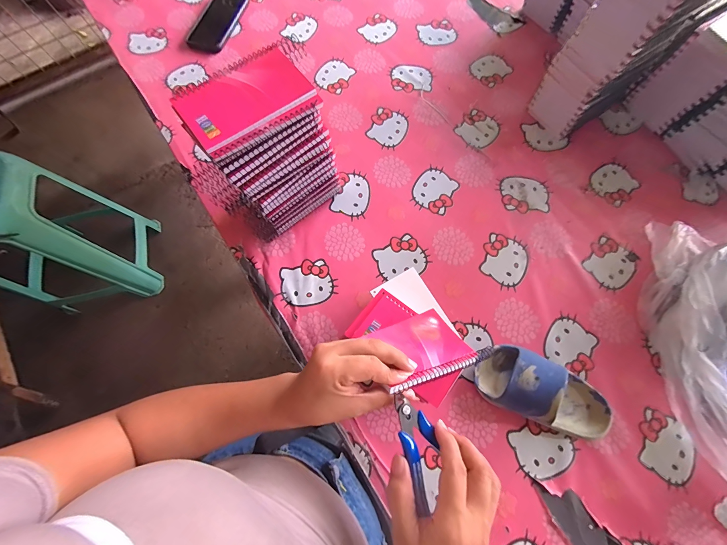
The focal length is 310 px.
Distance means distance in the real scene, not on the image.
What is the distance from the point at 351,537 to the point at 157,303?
1.418 meters

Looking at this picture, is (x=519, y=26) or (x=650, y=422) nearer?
(x=650, y=422)

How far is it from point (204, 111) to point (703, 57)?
0.716 meters

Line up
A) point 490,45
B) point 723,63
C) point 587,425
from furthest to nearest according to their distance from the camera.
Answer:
point 490,45 → point 723,63 → point 587,425

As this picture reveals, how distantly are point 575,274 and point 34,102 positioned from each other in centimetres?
174.8

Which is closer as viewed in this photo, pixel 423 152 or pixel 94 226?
pixel 423 152

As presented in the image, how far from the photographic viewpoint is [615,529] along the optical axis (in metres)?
0.379

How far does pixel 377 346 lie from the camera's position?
0.904 ft

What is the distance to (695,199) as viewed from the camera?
52.9cm

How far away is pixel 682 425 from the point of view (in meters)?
0.416

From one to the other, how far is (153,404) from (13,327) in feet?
4.715

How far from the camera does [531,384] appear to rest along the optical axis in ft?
1.271

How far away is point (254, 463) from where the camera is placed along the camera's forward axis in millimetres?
304

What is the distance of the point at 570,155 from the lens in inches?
21.90

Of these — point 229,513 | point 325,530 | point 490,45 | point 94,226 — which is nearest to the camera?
point 229,513

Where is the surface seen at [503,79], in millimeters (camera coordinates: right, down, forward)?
(279, -385, 610)

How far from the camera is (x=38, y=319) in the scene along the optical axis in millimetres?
1233

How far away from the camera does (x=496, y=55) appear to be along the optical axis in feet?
2.078

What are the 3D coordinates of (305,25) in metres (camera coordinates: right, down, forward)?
(-0.126, -0.534, 0.664)

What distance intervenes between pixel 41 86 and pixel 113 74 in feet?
0.742

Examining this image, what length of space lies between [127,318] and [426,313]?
57.76 inches

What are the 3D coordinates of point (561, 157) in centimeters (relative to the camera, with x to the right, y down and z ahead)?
(35.9, -20.9, 55.6)

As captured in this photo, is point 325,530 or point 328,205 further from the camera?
point 328,205
